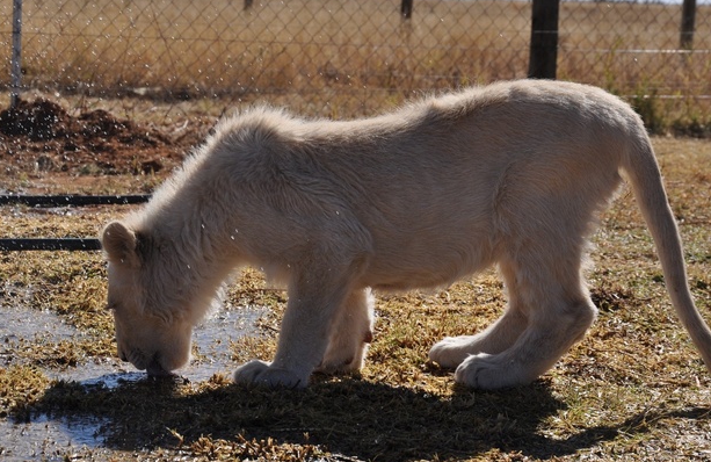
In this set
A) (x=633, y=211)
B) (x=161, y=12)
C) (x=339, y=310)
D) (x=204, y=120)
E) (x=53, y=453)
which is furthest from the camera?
(x=161, y=12)

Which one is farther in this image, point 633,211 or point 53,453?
point 633,211

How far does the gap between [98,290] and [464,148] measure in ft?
6.67

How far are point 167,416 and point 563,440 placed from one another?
138 centimetres

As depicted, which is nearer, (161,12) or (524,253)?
(524,253)

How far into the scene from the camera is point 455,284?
578 centimetres

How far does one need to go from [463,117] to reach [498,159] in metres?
0.26

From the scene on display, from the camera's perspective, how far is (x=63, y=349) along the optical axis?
4413 mm

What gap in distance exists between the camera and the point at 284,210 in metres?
4.15

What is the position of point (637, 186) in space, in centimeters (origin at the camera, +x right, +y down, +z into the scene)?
(115, -18, 429)

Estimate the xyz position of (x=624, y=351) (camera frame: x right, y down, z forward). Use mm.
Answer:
(1189, 530, 4667)

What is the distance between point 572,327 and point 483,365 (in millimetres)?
384

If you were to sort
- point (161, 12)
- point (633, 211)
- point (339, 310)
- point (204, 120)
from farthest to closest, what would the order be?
point (161, 12) → point (204, 120) → point (633, 211) → point (339, 310)

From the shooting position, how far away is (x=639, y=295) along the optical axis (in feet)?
17.9

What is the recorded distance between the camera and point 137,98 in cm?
1077

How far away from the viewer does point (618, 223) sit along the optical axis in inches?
278

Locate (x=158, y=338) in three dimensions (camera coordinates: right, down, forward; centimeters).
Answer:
(-78, 43, 424)

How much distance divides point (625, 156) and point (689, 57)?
879 centimetres

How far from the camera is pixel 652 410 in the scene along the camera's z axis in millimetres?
3941

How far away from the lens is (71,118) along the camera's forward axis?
29.4 feet

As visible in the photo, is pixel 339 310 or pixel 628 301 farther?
pixel 628 301

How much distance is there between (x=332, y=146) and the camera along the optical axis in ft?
14.3

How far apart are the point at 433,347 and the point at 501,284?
1.34 metres
